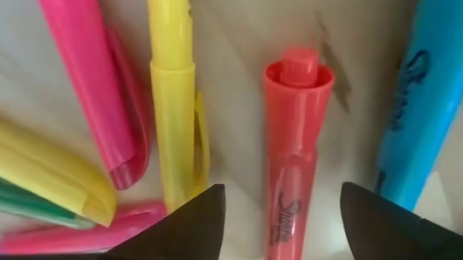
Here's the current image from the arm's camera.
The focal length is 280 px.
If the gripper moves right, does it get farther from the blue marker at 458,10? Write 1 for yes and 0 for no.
0

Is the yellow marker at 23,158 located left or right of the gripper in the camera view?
left

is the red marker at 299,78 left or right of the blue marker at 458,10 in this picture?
left

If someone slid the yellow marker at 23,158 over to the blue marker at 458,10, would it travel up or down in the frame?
up

